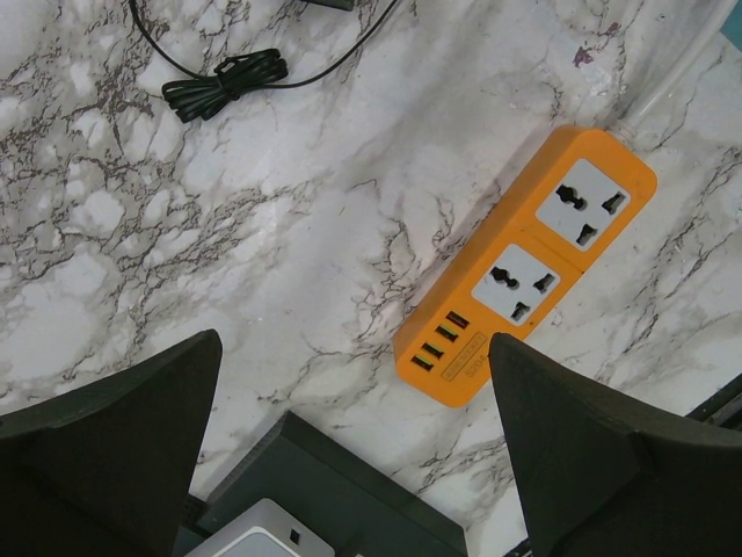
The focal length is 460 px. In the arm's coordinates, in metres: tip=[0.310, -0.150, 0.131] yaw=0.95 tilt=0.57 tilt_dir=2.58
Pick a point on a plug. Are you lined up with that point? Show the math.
Plug: at (583, 186)
Spot straight below the gripper: (370, 255)
Error right in the image: about 0.102 m
Error up in the image: about 0.042 m
Image right, in the arm's axes = (cos(yaw), sin(yaw)) = (cos(0.95), sin(0.95)) = (0.582, 0.813)
Image up, in the arm's axes = (-sin(yaw), cos(yaw)) = (-0.813, 0.582)
Move = error right * image right + error up * image up = 0.102 * (0.582, 0.813) + 0.042 * (-0.813, 0.582) = (0.025, 0.107) m
Goal = tip + move = (0.310, -0.150) + (0.025, 0.107) = (0.335, -0.043) m
Distance to move = sqrt(0.025^2 + 0.107^2) = 0.110 m
Lined up (within 0.02 m)? 0.110 >= 0.02, so no
